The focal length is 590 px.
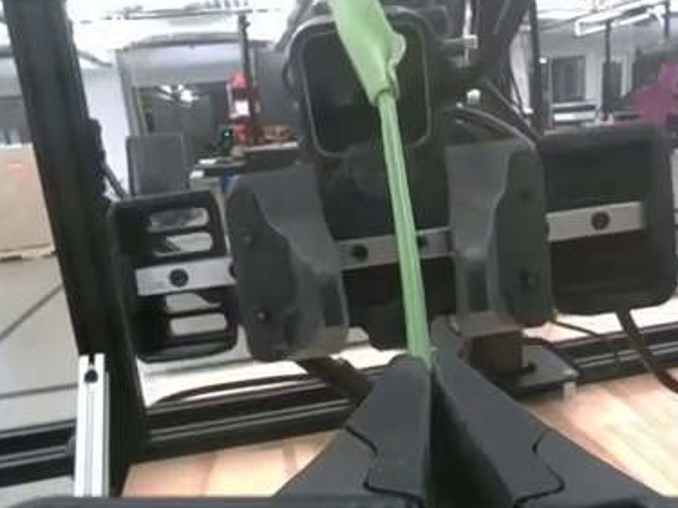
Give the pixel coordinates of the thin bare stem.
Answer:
[413, 349]

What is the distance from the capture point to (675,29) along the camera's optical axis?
13.710ft

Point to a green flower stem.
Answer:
(402, 219)

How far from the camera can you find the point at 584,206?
0.191 m

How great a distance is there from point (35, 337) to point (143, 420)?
332.9 centimetres

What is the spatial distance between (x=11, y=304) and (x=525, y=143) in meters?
4.599

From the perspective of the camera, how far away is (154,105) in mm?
4024

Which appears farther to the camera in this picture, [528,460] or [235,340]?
[235,340]

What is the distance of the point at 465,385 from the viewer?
8.8cm

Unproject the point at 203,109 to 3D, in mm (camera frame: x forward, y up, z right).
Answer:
(3961, 954, -889)

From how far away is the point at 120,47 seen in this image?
422.3 cm

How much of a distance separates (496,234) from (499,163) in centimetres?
2.2

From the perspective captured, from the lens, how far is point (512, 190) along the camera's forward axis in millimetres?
170

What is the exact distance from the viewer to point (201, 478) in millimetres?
489

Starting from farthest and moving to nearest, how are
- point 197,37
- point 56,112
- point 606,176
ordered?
point 197,37 → point 56,112 → point 606,176

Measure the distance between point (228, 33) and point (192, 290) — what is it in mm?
4226

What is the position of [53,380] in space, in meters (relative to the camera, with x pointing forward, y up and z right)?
(2.841, -0.607, -1.360)

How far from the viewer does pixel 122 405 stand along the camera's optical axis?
503mm

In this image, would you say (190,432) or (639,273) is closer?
(639,273)
